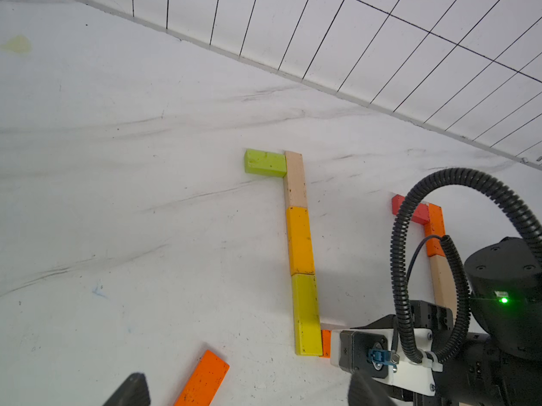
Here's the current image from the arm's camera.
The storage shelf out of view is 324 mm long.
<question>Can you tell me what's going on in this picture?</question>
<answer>Colourful blocks are laid out in lines on a pale, marble-patterned surface, with a black robotic device and a ribbed hose at the right.</answer>
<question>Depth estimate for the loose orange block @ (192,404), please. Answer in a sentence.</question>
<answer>The distance from the camera to the loose orange block @ (192,404) is 263 mm.</answer>
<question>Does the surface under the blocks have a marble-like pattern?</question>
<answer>Yes, it does.</answer>
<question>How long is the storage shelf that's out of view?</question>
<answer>324 mm</answer>
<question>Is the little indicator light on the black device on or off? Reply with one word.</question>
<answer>On</answer>
